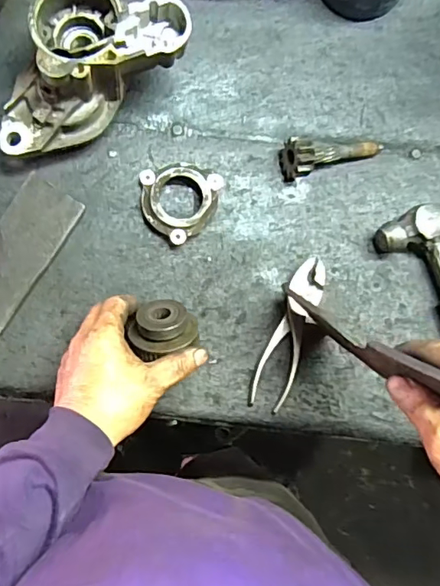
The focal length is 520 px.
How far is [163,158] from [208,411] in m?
0.258

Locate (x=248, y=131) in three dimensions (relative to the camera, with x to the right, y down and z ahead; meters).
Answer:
(0.024, -0.165, 0.545)

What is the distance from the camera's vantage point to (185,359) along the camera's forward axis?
441 mm

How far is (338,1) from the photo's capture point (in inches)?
22.10

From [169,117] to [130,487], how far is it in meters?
0.362

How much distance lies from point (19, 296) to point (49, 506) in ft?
0.713

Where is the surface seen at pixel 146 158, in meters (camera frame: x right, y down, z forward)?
(-0.078, -0.138, 0.526)

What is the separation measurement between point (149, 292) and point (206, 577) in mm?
298

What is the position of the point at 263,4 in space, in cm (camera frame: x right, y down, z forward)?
(4.1, -30.3, 56.3)

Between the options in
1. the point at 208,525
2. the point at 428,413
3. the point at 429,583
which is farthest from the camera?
the point at 429,583

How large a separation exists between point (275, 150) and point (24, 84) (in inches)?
10.09

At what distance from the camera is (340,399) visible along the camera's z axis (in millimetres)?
525

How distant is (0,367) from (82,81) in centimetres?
28.1

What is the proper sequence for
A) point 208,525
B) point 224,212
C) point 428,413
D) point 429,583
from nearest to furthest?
point 208,525
point 428,413
point 224,212
point 429,583

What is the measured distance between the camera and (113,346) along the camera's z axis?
1.357ft

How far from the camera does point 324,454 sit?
4.223ft

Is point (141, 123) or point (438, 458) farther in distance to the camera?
point (141, 123)

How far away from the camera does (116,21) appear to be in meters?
0.446

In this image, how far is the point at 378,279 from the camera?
0.547m

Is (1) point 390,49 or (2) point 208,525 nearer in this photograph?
(2) point 208,525

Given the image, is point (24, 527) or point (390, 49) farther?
point (390, 49)

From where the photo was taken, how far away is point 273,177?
54.4 cm

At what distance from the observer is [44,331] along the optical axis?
498 mm
